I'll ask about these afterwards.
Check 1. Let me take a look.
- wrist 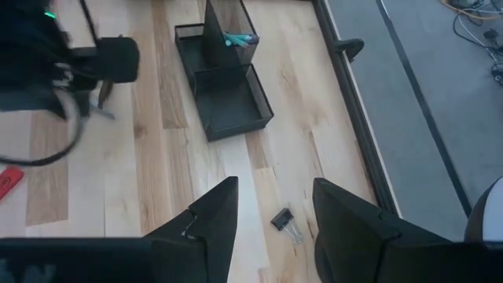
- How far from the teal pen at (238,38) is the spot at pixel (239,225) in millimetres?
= 281
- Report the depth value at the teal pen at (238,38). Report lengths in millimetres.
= 381
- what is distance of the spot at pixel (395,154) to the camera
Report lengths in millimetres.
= 1632
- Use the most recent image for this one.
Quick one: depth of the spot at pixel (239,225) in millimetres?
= 389
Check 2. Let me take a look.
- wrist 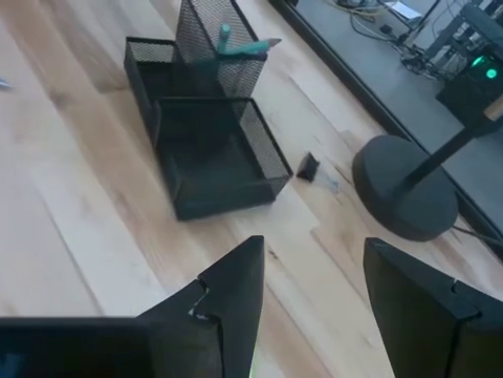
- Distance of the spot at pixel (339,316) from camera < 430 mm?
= yes
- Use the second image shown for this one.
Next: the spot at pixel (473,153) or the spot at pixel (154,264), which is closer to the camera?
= spot at pixel (154,264)
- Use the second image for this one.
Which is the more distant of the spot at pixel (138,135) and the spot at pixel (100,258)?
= spot at pixel (138,135)
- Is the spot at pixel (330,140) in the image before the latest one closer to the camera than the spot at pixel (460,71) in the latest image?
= yes
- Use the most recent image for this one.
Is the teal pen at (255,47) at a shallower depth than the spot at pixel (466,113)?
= yes
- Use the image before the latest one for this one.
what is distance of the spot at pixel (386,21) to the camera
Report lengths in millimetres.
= 2033
